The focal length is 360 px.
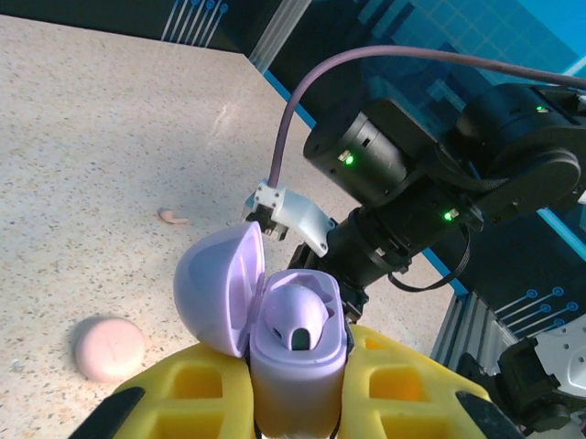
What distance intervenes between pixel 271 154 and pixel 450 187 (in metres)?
0.422

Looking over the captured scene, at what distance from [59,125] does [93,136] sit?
3.5cm

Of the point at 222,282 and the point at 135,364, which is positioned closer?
the point at 222,282

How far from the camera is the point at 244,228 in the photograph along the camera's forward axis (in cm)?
8.8

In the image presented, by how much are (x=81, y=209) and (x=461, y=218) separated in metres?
0.339

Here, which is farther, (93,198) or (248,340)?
(93,198)

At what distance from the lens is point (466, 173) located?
0.222 meters

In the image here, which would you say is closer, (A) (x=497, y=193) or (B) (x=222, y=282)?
(B) (x=222, y=282)

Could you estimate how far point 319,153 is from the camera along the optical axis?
22.6 centimetres

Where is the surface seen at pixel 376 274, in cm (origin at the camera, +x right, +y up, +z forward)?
(6.7, -4.4, 28.4)

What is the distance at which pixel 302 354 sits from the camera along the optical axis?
0.068m

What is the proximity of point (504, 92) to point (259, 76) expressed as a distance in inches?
26.10

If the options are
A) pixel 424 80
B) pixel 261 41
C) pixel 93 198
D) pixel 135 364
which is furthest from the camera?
pixel 261 41

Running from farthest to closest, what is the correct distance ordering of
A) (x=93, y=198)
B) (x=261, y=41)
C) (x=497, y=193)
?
1. (x=261, y=41)
2. (x=93, y=198)
3. (x=497, y=193)

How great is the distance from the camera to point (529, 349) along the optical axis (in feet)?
1.417

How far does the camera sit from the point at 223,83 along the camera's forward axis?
0.686 m

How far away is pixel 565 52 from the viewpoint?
590mm

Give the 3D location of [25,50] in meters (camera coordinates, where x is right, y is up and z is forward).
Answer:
(-0.329, 0.207, 0.434)

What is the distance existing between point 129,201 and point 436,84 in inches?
24.16

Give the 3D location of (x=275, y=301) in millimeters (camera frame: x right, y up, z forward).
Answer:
(-4, -17, 74)

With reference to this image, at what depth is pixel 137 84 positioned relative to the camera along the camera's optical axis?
1.724 ft

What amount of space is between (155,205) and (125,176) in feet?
0.157

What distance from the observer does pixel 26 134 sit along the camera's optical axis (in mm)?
362
